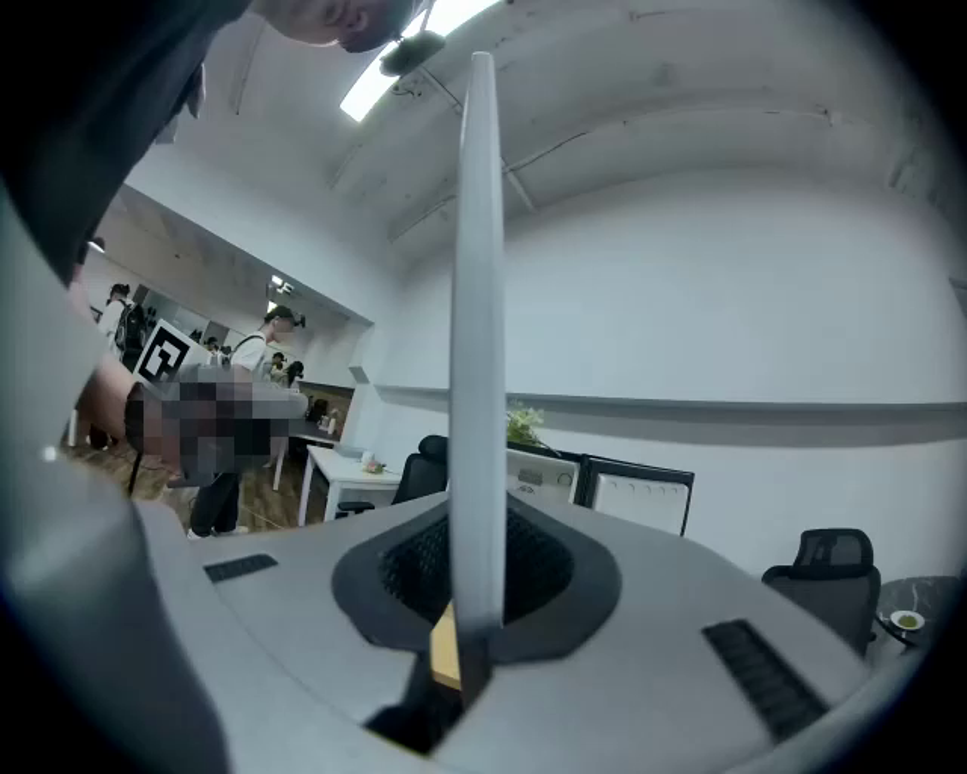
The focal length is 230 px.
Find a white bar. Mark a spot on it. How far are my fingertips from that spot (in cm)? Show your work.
Where the fingertips would meet: at (469, 489), depth ≈ 10.7 cm
White bar: at (478, 333), depth ≈ 7.2 cm
Forward = object depth − fingertip depth = 7.2 − 10.7 = -3.5 cm
Right of the fingertips ≈ 0.5 cm
Down from the fingertips ≈ -6.9 cm
Distance = √(forward² + right² + down²) = √((-3.5)² + 0.5² + (-6.9)²) = 7.8 cm
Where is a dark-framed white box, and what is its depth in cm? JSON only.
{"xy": [639, 498], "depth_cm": 44.0}
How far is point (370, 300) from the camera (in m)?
2.171
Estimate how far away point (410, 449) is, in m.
1.701
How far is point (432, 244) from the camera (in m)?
2.294
